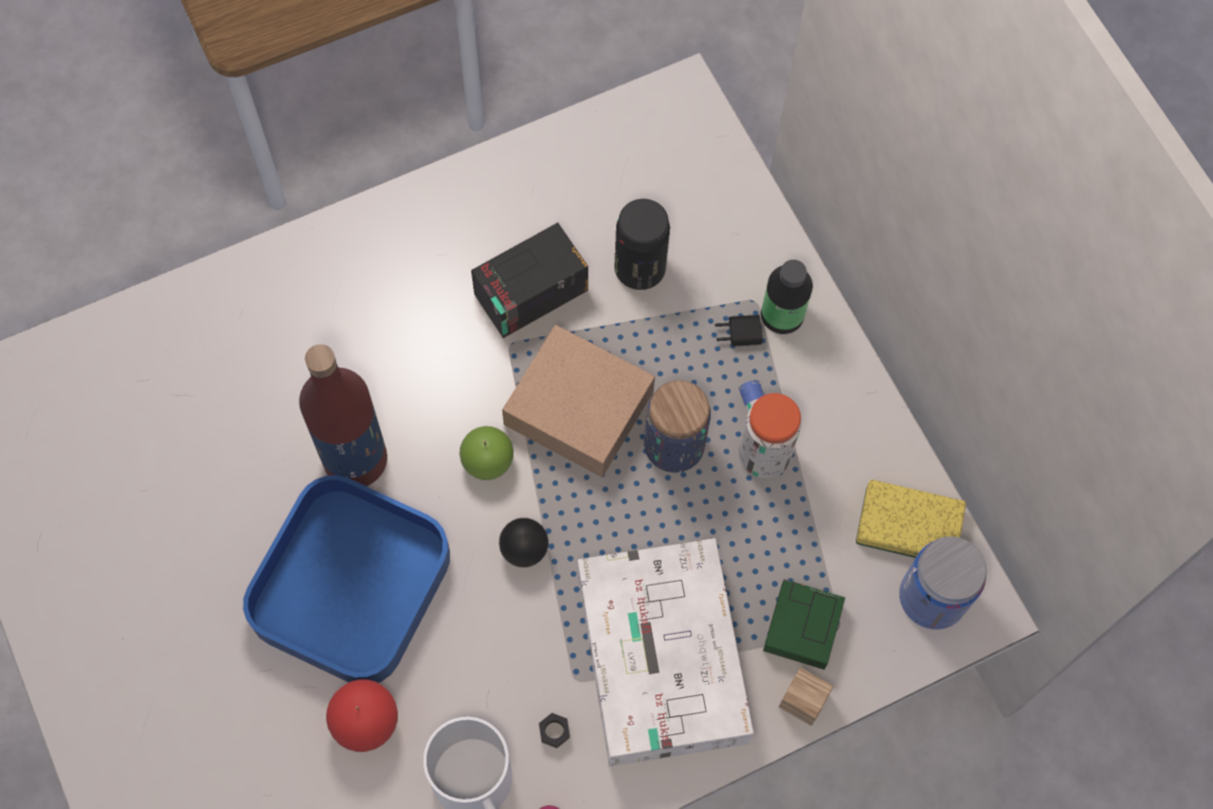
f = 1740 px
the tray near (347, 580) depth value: 1.98 m.
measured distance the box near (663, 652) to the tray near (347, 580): 0.37 m.
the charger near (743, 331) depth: 2.08 m.
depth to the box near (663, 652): 1.90 m.
